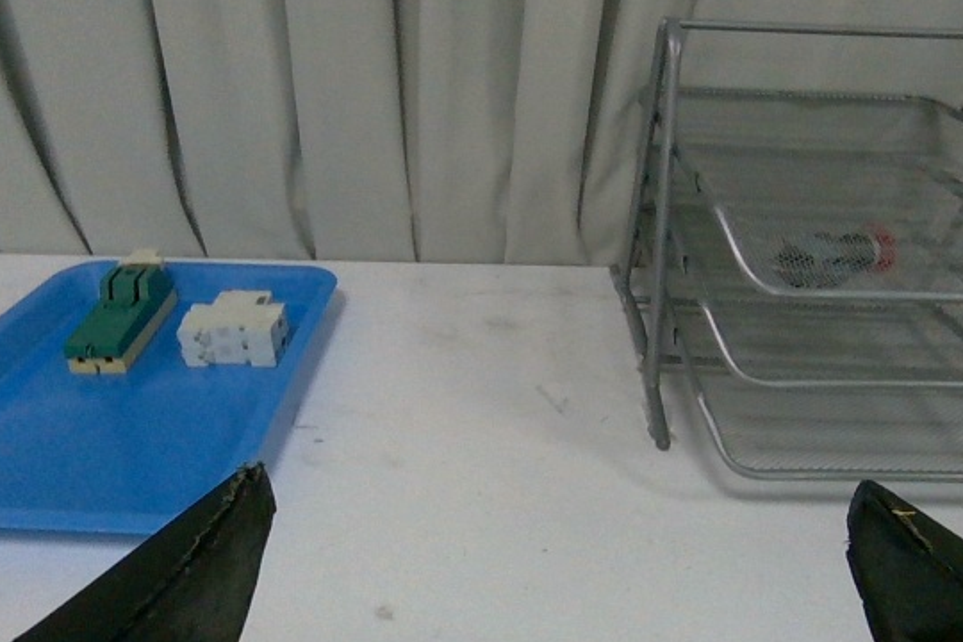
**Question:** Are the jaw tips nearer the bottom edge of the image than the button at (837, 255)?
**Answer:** yes

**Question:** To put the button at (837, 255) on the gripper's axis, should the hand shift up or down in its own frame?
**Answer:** down

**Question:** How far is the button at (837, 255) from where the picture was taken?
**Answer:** 41.2 centimetres

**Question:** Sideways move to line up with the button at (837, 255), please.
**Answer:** right by 19.7 centimetres

